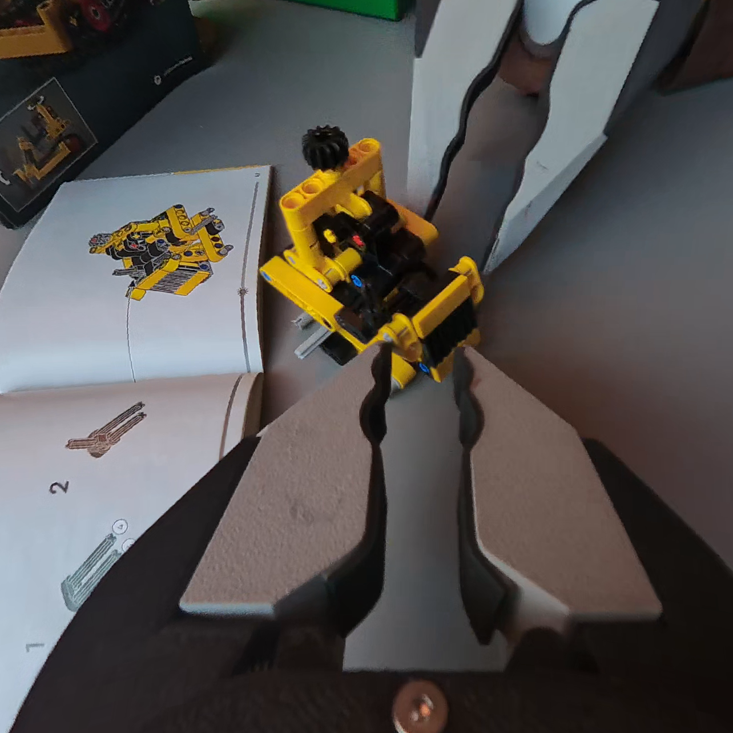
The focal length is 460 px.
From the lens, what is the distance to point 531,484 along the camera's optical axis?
79 millimetres

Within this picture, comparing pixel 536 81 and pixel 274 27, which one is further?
pixel 274 27

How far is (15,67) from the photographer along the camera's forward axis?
214 mm

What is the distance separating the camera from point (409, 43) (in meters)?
0.285

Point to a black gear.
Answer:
[325,145]

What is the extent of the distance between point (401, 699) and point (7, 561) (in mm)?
149

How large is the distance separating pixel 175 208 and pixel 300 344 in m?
0.095

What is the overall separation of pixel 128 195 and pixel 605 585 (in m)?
0.255

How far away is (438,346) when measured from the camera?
0.158 meters

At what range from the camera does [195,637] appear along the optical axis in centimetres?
6.2

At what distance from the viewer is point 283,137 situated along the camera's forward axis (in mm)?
256

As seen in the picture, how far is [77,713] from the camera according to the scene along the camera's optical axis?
56 millimetres

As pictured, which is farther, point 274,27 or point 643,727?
point 274,27

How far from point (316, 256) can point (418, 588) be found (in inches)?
4.55

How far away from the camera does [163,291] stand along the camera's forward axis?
0.199 m

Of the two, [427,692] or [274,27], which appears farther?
[274,27]

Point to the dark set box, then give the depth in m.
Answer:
(25, 20), 0.211 m

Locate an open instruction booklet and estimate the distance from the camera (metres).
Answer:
[126, 287], 0.201 metres

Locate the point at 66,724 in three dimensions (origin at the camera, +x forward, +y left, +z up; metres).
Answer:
(0.055, 0.033, -0.041)

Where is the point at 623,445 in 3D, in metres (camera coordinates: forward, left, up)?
(0.157, -0.096, -0.029)
